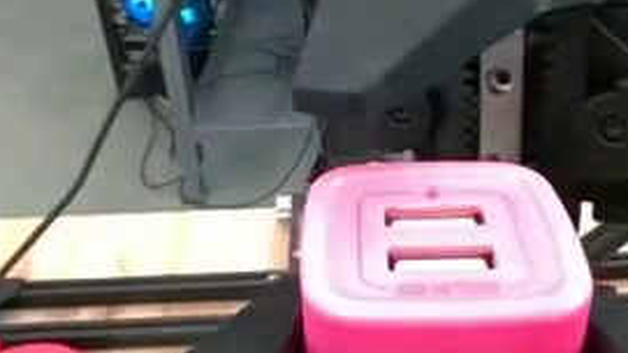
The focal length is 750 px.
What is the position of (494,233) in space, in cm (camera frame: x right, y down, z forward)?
(2.2, 0.7, 8.9)

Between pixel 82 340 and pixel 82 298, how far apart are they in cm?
4.8

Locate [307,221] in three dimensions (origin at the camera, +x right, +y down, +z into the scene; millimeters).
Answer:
(-1, 6, 95)

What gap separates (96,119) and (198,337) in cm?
211.6

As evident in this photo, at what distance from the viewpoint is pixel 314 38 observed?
0.11 metres

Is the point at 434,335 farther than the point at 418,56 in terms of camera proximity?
No

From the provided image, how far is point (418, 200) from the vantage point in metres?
0.10

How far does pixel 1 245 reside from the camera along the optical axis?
811 millimetres

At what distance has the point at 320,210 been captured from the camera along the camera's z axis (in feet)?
0.31

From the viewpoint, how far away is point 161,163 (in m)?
2.42

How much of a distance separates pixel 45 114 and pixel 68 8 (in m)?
0.88

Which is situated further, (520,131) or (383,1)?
(520,131)

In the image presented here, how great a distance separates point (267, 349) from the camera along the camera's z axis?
0.08m

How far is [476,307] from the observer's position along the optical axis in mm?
79

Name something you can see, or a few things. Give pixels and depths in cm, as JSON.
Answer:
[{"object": "pink charger block", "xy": [441, 337], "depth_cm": 8.0}]

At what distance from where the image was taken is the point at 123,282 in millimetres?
732

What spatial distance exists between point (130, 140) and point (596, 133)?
2475mm

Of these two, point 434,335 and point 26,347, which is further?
point 26,347
